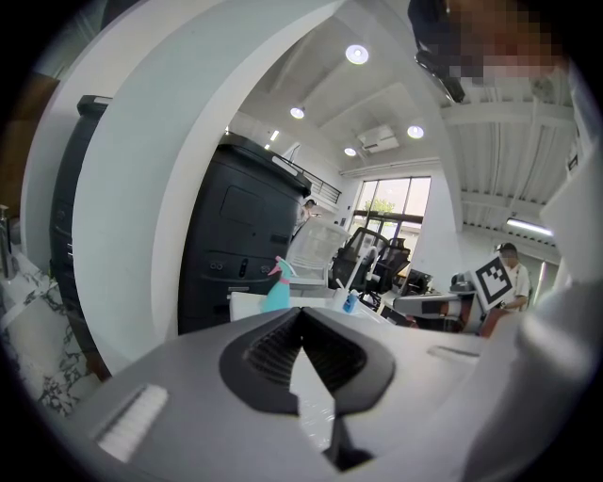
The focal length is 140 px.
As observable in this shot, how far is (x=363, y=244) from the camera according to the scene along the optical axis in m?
1.15

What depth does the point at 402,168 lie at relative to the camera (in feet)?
14.55

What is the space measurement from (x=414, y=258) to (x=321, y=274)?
13.846 ft

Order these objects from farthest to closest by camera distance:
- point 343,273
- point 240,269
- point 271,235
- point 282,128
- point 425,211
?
point 282,128
point 425,211
point 343,273
point 271,235
point 240,269

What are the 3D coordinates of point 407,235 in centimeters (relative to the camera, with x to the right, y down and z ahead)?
(358.6, -14.2, 430.9)

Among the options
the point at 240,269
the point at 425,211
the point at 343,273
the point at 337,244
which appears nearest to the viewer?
the point at 240,269

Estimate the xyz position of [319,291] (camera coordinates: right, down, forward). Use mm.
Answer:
(129, 434, 1148)

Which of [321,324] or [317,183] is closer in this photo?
[321,324]

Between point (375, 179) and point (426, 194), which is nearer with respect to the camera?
point (426, 194)

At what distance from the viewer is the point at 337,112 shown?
3.81 metres

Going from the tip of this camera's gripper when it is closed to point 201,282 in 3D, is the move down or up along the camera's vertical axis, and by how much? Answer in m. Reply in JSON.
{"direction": "down", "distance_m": 0.112}

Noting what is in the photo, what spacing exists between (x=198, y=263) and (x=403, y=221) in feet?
18.77

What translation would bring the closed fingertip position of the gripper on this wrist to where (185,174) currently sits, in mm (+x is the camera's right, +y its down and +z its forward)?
(-238, -180, 101)

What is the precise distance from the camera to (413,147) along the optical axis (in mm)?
3769

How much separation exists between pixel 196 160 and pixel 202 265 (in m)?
0.38

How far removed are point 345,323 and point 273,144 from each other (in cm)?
652.0

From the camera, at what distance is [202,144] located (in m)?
0.23

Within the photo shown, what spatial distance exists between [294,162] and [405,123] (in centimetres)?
431.0

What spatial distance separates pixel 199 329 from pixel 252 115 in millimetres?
6377

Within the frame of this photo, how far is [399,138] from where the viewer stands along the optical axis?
377.3cm

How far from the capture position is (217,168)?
42.1 cm

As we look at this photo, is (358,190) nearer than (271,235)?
No

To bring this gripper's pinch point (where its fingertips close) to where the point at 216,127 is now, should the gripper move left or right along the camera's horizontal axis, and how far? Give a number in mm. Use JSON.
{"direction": "left", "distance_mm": 221}

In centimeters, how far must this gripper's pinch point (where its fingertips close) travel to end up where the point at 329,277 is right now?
117.8

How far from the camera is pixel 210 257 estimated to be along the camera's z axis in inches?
18.55

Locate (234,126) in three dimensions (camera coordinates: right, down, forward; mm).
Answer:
(-2634, -4258, 4147)

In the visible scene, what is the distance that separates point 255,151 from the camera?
16.63 inches
